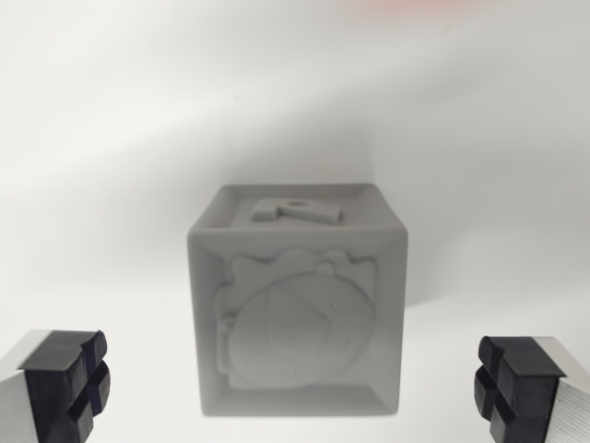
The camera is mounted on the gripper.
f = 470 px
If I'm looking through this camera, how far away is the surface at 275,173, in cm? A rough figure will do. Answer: Its depth is about 16 centimetres.
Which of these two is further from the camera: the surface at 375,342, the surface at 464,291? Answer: That's the surface at 464,291.
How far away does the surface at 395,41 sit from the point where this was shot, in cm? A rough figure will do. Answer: Around 15 centimetres.
